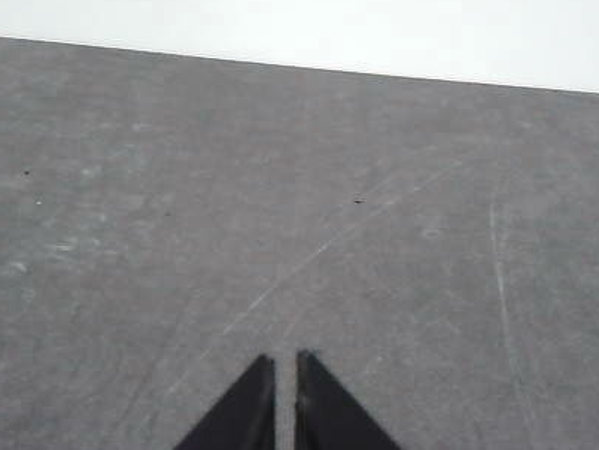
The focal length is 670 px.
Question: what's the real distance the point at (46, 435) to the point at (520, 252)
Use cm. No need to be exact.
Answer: They're about 30 cm apart.

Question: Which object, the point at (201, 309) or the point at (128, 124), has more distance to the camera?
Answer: The point at (128, 124) is further away.

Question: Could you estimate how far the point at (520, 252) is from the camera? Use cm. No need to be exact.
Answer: 43 cm or so.

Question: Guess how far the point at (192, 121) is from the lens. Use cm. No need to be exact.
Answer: Around 56 cm.

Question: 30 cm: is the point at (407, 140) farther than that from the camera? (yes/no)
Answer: yes

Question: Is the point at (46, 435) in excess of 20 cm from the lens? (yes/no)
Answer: yes

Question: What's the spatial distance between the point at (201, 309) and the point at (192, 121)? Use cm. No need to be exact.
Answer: Around 25 cm, point to point.

